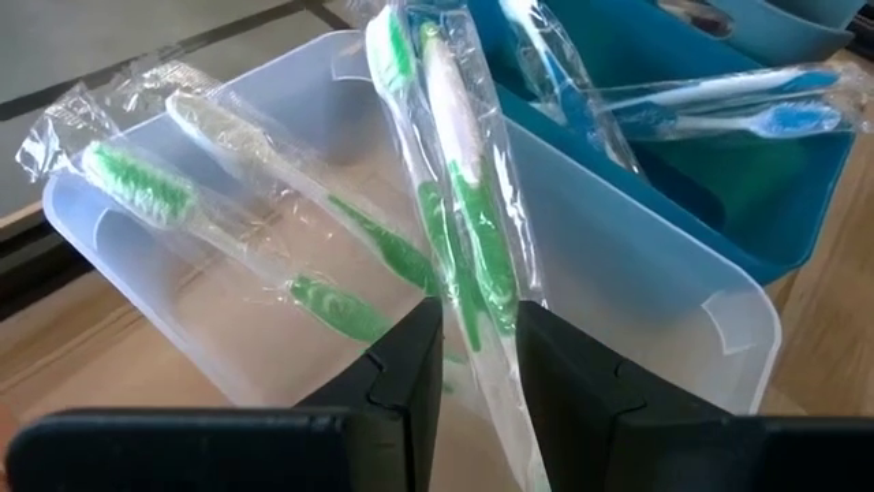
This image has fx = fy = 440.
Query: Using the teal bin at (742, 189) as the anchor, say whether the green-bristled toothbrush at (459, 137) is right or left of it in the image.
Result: left
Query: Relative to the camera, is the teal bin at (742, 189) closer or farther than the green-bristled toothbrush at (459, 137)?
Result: farther
